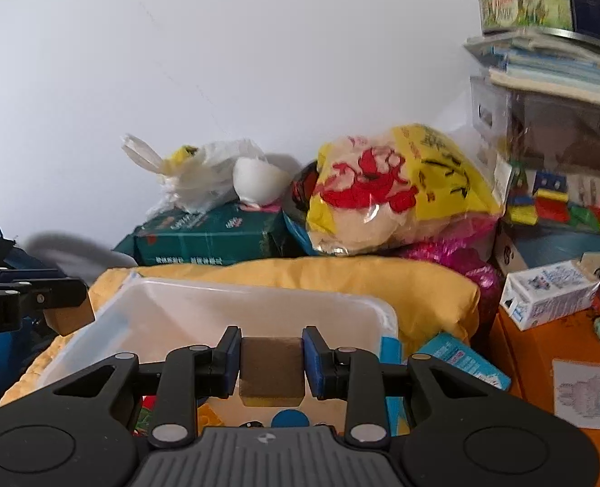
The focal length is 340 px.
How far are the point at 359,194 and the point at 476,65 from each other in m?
0.374

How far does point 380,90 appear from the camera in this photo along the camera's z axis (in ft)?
1.822

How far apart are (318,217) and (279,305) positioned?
0.158m

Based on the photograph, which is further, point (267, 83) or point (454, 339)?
point (267, 83)

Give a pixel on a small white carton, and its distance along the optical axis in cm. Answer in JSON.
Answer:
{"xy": [548, 293], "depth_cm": 26.1}

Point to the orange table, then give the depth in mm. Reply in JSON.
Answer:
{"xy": [548, 350], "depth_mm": 245}

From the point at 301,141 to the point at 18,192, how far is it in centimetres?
96.2

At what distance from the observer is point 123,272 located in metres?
0.538

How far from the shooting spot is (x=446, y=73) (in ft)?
1.678

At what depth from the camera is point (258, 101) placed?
60.5cm

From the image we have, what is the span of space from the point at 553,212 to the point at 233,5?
24.45 inches

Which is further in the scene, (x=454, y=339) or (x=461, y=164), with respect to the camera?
(x=461, y=164)

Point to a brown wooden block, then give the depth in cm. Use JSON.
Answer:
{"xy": [271, 377], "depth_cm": 12.1}

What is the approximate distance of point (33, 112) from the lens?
682mm

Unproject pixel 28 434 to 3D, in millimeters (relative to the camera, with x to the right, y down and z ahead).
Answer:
(-51, 36, 41)

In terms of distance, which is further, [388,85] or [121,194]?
[121,194]

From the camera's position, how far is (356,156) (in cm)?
43.6

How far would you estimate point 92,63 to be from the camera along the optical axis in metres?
0.600

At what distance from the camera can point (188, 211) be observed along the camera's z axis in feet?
2.026

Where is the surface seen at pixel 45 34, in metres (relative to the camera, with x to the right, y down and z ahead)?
(-0.641, -0.558, 0.560)
